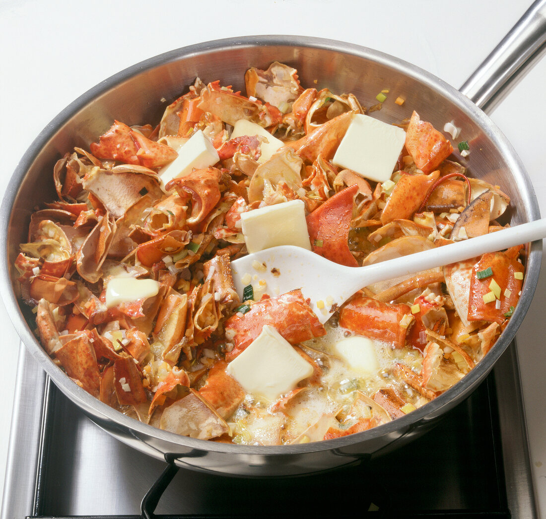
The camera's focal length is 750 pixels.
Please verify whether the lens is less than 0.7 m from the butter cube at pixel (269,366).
Yes
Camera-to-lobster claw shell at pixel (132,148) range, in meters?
0.439 m
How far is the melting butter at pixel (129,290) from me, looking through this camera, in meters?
0.398 m
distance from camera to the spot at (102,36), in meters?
0.577 m
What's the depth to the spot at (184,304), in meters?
0.402 m
